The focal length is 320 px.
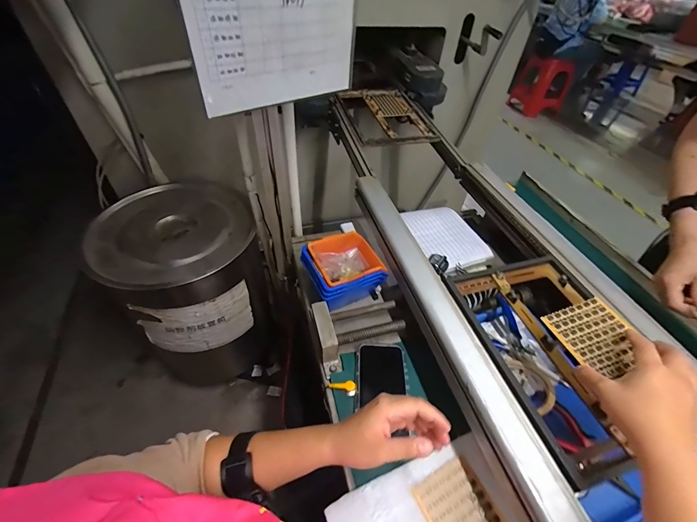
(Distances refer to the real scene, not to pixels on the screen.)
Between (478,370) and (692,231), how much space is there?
1.383 feet

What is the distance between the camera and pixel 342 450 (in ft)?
1.095

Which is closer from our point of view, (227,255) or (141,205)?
(227,255)

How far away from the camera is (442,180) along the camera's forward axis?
1485 millimetres

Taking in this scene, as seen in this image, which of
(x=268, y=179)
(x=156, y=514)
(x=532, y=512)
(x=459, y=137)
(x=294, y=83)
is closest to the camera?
(x=156, y=514)

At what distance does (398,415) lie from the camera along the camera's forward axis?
13.04 inches

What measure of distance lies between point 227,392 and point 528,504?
1.122 m

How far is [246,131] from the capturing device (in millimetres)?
547

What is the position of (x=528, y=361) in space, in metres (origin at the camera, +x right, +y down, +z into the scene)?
(0.291, 0.162, 0.511)

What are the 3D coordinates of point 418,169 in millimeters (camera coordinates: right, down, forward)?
(304, -400, 1382)

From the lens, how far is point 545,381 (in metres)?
0.483

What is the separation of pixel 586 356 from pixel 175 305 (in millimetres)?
814

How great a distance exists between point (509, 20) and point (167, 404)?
186.4cm

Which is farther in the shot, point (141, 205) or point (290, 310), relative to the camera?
point (290, 310)

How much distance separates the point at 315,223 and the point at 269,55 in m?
1.007

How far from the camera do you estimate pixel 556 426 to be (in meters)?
0.435

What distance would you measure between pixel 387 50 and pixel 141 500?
1269mm

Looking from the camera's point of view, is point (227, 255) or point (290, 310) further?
point (290, 310)

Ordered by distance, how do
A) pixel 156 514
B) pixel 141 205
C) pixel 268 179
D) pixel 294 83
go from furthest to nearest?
pixel 141 205 > pixel 268 179 > pixel 294 83 > pixel 156 514

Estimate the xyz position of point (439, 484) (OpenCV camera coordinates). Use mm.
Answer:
(119, 293, 414)

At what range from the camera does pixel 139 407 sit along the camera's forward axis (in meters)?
1.236

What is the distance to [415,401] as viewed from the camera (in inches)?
13.19

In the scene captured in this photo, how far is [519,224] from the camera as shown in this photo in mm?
649
